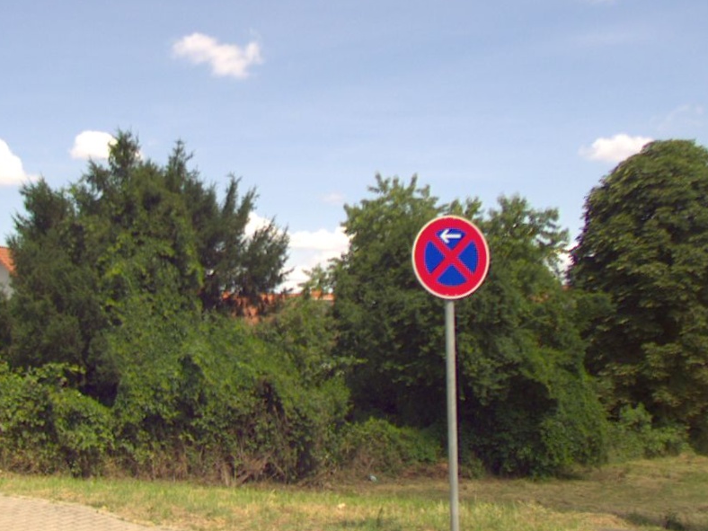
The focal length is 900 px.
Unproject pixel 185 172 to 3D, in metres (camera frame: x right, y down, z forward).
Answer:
(-4.16, -2.25, 22.05)

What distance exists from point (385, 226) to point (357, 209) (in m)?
1.57

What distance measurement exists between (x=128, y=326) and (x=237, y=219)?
229 inches

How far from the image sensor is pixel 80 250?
1993cm

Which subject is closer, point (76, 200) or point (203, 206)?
point (76, 200)

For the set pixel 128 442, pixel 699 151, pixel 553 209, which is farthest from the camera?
pixel 699 151

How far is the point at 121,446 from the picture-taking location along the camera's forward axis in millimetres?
18283

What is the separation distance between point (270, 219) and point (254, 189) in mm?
940

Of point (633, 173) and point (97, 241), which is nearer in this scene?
point (97, 241)

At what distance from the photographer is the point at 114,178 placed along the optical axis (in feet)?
69.3

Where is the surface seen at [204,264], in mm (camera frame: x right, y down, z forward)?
(-3971, -51, 23773)

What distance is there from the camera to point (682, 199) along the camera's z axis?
3755 cm

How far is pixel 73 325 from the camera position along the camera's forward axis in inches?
720

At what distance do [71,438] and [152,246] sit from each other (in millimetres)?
5170

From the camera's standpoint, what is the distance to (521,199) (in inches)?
1326

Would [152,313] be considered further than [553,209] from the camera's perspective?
No

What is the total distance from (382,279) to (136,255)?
8910 millimetres

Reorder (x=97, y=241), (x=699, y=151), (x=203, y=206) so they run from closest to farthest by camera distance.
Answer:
(x=97, y=241), (x=203, y=206), (x=699, y=151)

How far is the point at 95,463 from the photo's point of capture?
17.9 meters

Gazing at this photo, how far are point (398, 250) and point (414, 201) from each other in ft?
18.4

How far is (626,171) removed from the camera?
39.6m

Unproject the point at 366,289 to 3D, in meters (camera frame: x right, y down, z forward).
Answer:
(0.28, 0.73, 28.44)

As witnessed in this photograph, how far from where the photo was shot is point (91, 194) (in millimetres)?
20233
